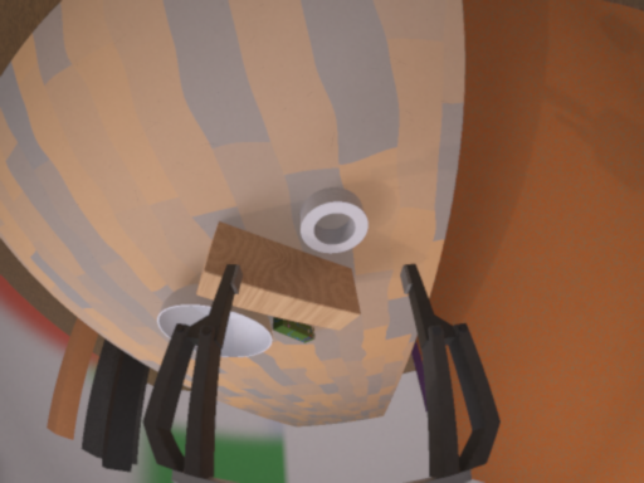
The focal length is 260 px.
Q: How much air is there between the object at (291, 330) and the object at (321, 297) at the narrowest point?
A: 73mm
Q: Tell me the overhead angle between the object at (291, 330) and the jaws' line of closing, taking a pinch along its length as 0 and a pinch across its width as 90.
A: 50°
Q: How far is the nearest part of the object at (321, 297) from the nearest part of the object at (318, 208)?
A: 22mm
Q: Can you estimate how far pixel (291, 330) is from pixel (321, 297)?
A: 120mm
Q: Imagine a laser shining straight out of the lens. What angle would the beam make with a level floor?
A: 46°
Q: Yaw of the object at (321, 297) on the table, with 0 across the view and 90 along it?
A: 32°
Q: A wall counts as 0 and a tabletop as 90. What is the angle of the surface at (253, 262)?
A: 0°
